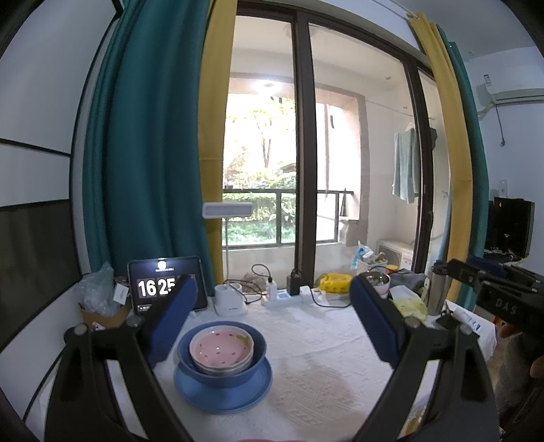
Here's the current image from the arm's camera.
Prompt: Give the pixel coordinates of the blue bowl. If it isn't there, say "not visible".
Response: (221, 357)

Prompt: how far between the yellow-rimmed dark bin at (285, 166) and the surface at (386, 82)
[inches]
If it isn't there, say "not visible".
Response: not visible

